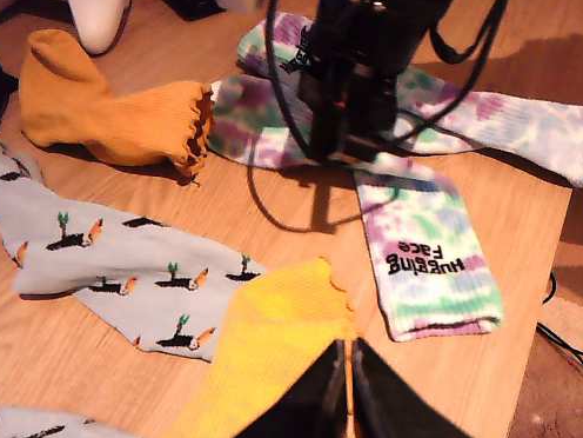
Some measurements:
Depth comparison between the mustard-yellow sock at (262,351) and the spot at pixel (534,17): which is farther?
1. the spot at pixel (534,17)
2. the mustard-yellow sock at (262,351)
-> 1
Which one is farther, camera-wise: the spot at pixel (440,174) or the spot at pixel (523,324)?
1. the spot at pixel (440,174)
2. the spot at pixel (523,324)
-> 1
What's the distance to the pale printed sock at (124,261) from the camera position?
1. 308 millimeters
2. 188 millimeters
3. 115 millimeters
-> 1
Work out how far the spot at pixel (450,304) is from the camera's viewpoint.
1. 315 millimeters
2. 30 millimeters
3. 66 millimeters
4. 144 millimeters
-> 1
